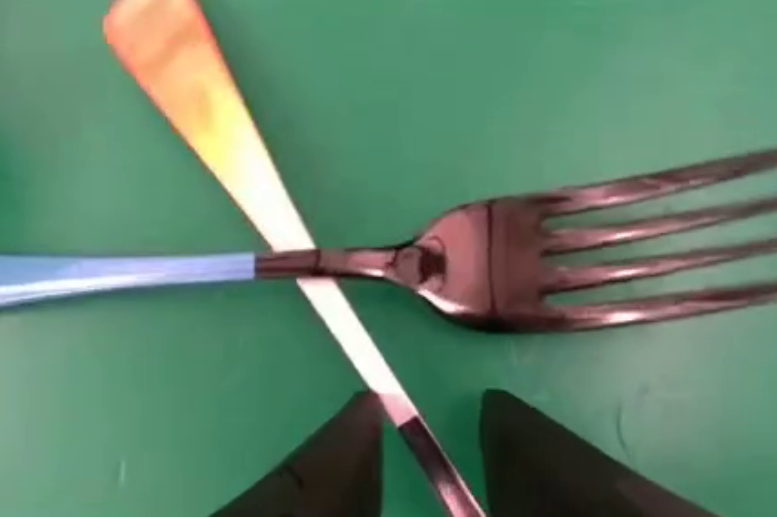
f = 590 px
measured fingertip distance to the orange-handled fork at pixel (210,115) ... 0.07 meters
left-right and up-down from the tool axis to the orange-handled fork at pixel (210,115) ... left: 0.04 meters, up: 0.05 meters
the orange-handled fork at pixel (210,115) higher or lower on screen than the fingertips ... higher
